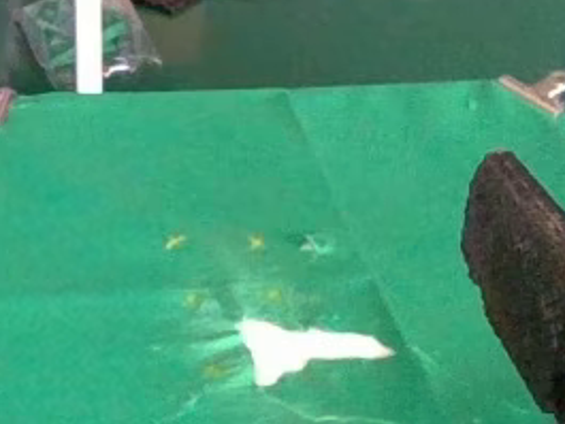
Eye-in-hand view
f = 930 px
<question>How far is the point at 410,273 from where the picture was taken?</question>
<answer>approx. 30.2 inches</answer>
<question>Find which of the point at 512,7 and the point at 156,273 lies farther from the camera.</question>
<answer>the point at 512,7</answer>
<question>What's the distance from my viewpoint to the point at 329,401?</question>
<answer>approx. 25.9 inches</answer>
